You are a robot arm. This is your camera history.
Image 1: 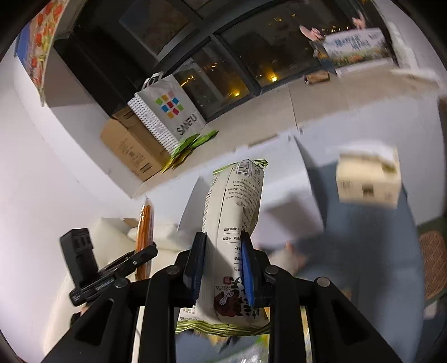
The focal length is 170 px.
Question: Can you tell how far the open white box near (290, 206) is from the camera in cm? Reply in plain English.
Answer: Estimated at 24.4 cm.

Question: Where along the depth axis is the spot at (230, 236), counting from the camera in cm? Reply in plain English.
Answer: Around 10.8 cm.

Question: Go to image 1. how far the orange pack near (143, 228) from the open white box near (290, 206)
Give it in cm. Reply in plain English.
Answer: The distance is about 21.8 cm.

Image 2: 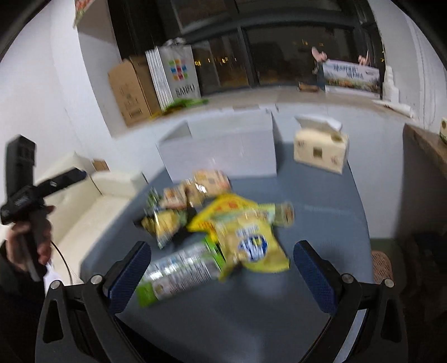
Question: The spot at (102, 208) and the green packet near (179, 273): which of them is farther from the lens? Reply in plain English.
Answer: The spot at (102, 208) is deeper.

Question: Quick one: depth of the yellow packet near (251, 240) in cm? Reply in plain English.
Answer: Estimated at 21.1 cm.

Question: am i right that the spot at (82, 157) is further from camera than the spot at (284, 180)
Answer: Yes.

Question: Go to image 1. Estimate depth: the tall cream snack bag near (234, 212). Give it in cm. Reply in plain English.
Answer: The camera is 12.0 cm from the tall cream snack bag near (234, 212).

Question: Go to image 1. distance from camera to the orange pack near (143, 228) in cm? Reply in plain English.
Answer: Roughly 22.3 cm.

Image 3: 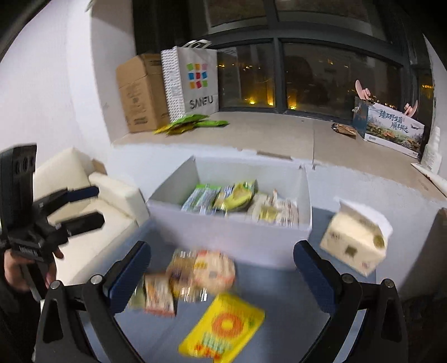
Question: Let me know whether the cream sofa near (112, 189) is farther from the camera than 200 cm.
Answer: No.

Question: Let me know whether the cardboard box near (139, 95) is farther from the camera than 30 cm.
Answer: Yes.

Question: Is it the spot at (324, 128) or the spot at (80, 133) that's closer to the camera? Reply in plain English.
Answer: the spot at (324, 128)

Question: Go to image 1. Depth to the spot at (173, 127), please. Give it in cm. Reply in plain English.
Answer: I'd estimate 80.6 cm.

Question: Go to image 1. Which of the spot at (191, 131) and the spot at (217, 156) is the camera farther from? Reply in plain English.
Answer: That's the spot at (191, 131).

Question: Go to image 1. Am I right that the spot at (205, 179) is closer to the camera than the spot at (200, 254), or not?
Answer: No.

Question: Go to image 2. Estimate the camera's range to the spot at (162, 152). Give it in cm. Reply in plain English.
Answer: Roughly 41.2 cm from the viewpoint.

